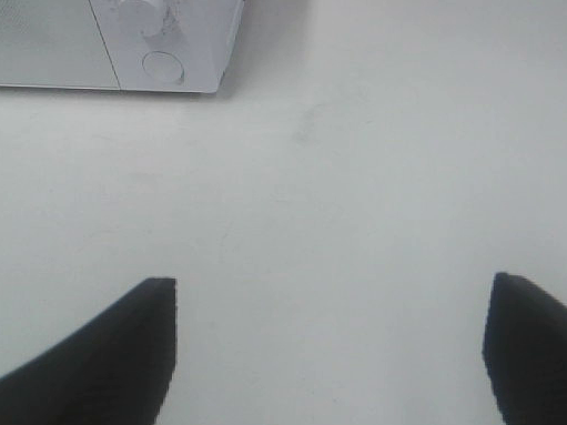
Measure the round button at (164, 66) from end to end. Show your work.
Physical span ≈ 3.5 cm
Endpoints: (143, 65), (182, 68)
Span in the image = √((182 − 143)² + (68 − 65)²) = 39 px
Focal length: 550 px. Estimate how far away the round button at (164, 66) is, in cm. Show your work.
Depth = focal length × physical span / span in the image = 550 × 3.5 / 39 = 49.4 cm
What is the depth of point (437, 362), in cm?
37.3
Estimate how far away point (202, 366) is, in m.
0.37
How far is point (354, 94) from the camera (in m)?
0.55
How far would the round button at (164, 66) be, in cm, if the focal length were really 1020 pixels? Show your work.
Depth = focal length × physical span / span in the image = 1020 × 3.5 / 39 = 91.5 cm
